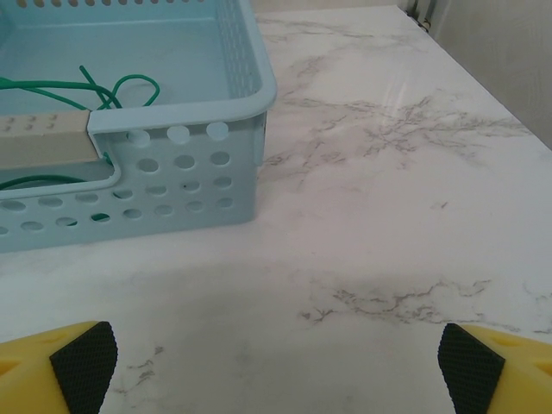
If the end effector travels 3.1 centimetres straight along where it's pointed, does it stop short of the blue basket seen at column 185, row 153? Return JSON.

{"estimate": true}

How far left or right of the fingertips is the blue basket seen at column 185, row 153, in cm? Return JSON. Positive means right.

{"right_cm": -3.6}

